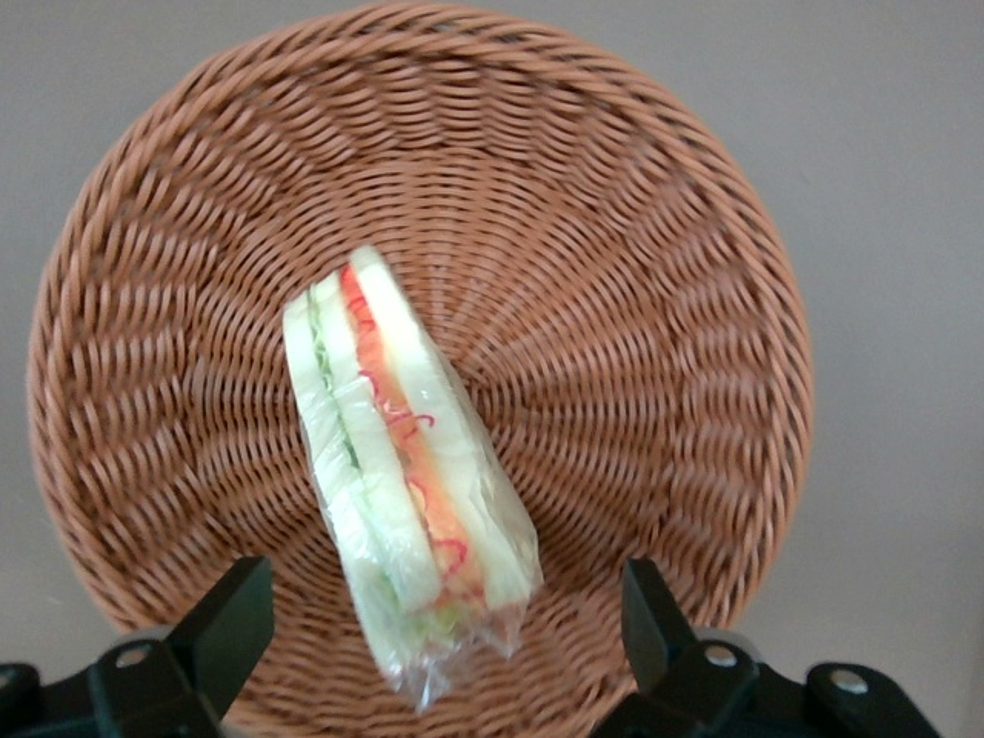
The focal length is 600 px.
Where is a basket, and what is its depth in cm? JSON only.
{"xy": [644, 277], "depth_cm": 26.2}
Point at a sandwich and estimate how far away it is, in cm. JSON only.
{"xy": [405, 492], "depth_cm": 17.7}
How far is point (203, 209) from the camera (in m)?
0.240
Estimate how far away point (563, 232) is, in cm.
26.2
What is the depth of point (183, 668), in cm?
11.1
